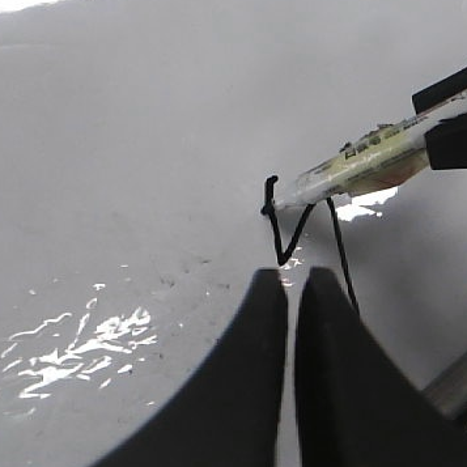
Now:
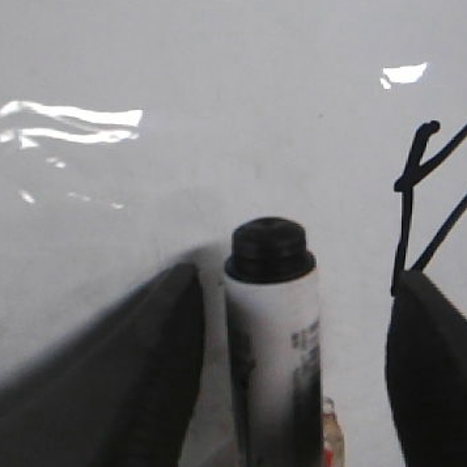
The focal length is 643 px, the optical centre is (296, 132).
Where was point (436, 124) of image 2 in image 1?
[274, 178]
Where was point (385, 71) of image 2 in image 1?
[237, 160]
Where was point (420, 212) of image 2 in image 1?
[282, 222]
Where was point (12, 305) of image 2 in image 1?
[100, 296]
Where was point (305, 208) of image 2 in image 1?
[219, 232]
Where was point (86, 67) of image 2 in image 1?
[104, 192]
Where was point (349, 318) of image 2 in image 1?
hidden
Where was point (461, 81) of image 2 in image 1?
[280, 154]
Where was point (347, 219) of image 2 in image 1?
[243, 233]
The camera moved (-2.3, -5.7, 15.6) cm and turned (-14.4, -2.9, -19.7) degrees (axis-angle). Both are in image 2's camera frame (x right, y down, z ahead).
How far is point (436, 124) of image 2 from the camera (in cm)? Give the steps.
Same point in image 1: (274, 178)
Lens distortion: small
Corrected for the turn = (274, 178) rotated by (14.4, 2.9, 19.7) degrees = (320, 14)
Disparity in x = 320 - 436 = -116 px
Pixels from centre = 320 - 296 = 24 px
Depth = (focal length × move right - pixels from centre × move ahead) / disparity = (643 × (-2.3) - 24 × 15.6) / (-116) = (-1478.9 - 374.4) / (-116) = -1853.3 / (-116) = 16.0 cm
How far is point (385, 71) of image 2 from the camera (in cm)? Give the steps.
Same point in image 1: (237, 160)
Lens distortion: small
Corrected for the turn = (237, 160) rotated by (14.4, 2.9, 19.7) degrees = (290, -17)
Disparity in x = 290 - 385 = -95 px
Pixels from centre = 290 - 296 = -6 px
Depth = (focal length × move right - pixels from centre × move ahead) / disparity = (643 × (-2.3) - (-6) × 15.6) / (-95) = (-1478.9 - (-93.6)) / (-95) = -1385.3 / (-95) = 14.6 cm
